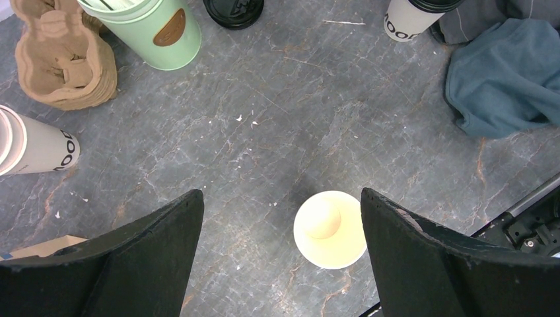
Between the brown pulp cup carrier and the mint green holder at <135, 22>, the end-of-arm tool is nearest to the mint green holder.
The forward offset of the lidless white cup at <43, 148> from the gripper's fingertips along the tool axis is seventeen centimetres.
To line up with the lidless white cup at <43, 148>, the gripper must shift left.
